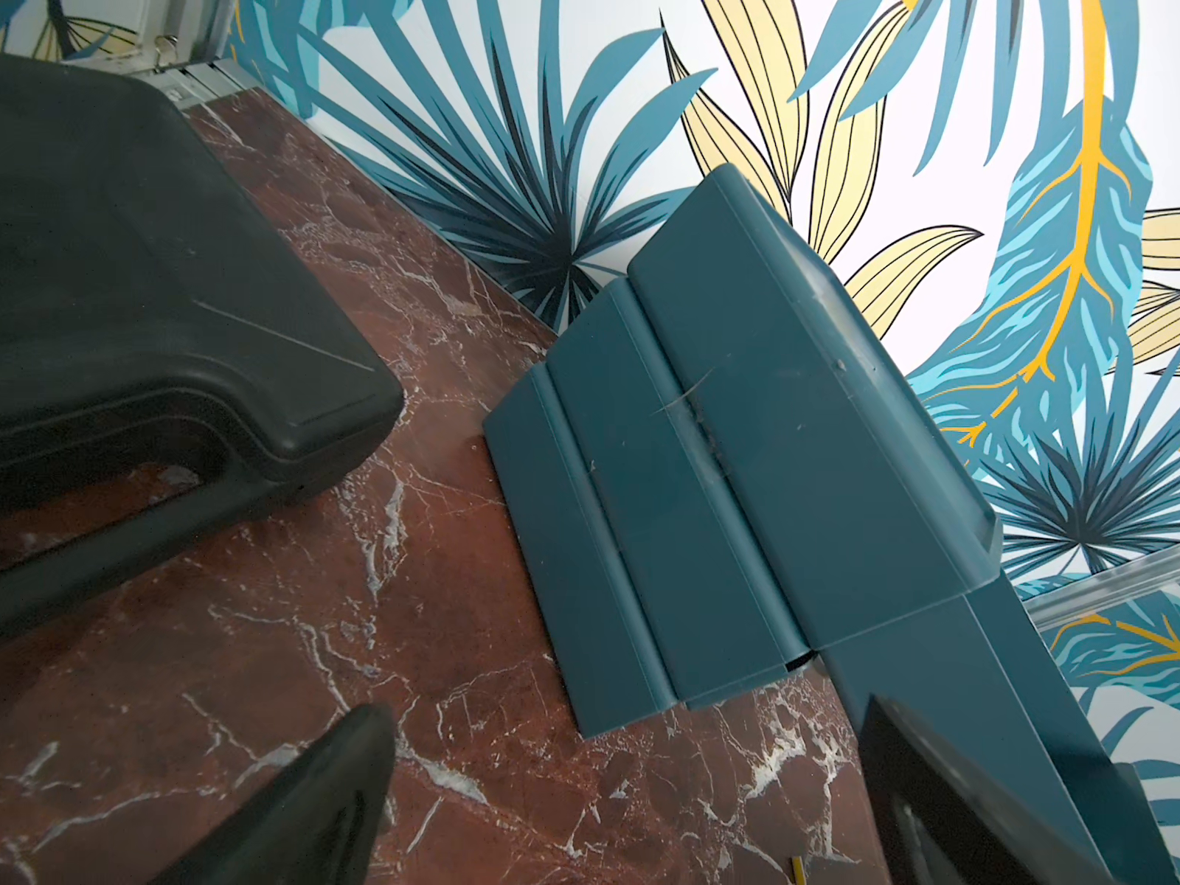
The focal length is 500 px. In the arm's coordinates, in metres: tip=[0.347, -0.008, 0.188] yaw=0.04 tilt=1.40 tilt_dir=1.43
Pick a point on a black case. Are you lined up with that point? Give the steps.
Black case: at (133, 330)
Going straight down, the gripper lands at: (282, 873)
Error right in the picture ~ -0.132 m
Error up in the picture ~ 0.113 m
Picture right, in the arm's axes = (cos(yaw), sin(yaw)) = (cos(0.04), sin(0.04)) = (0.999, 0.040)
Picture up, in the arm's axes = (-sin(yaw), cos(yaw)) = (-0.040, 0.999)
Move = error right * picture right + error up * picture up = -0.132 * (0.999, 0.040) + 0.113 * (-0.040, 0.999) = (-0.136, 0.108) m
Goal = tip + move = (0.347, -0.008) + (-0.136, 0.108) = (0.211, 0.100) m
Distance to move = sqrt((-0.136)**2 + 0.108**2) = 0.174 m
Lined up (within 0.02 m)? 0.174 >= 0.02, so no
